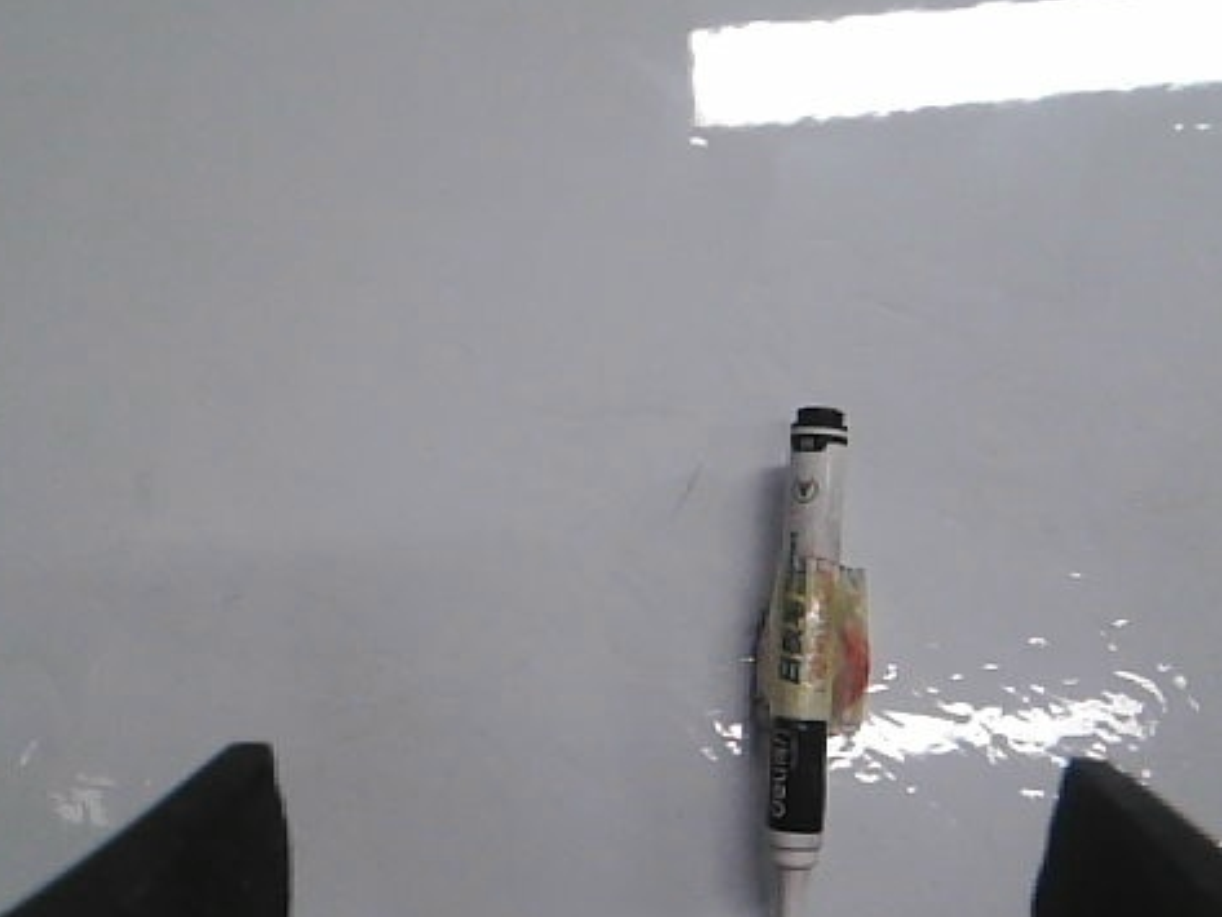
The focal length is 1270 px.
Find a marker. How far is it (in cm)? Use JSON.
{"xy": [797, 665], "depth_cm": 32.3}
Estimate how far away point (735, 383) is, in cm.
36.1
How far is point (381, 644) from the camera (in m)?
0.348
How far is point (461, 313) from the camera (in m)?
0.362
